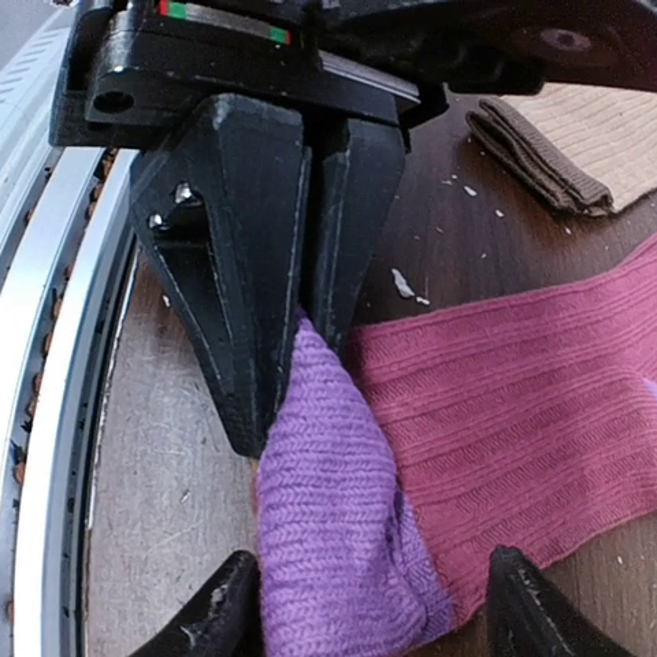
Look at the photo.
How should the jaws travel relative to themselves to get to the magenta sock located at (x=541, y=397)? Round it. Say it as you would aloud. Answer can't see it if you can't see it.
right by five centimetres / up by one centimetre / forward by five centimetres
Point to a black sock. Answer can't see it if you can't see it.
can't see it
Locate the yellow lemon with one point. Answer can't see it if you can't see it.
can't see it
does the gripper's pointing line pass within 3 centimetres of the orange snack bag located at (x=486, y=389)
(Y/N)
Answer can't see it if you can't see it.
can't see it
